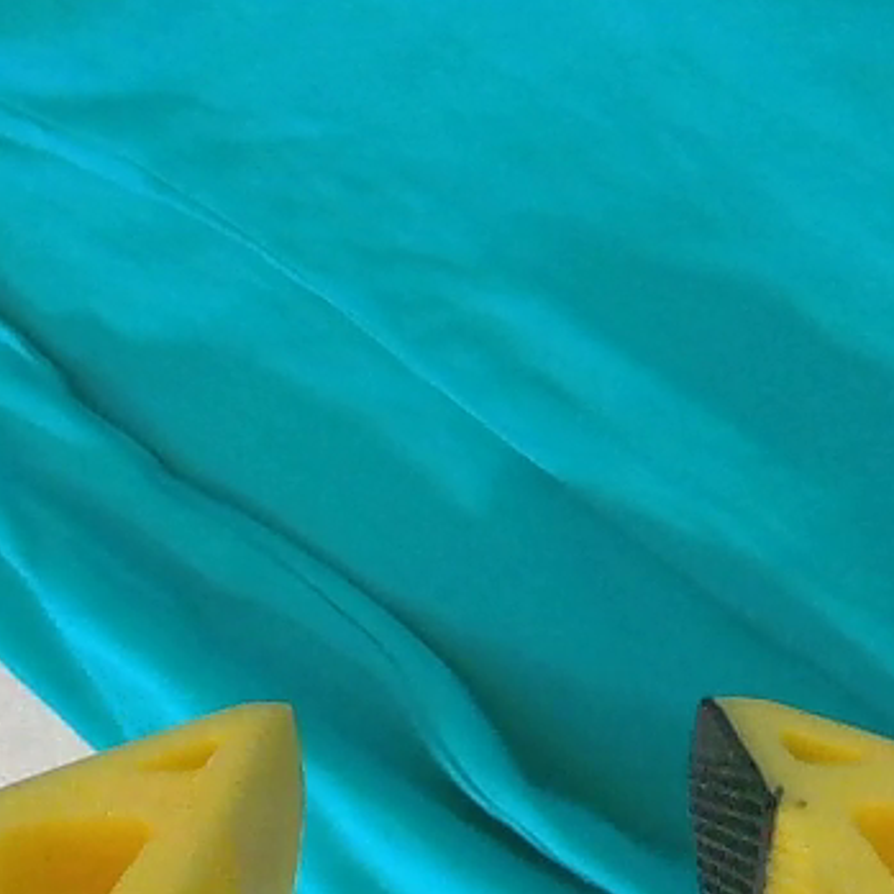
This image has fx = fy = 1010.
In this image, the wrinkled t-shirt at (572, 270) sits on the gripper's right.
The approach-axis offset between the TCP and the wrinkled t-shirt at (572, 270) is 5in.
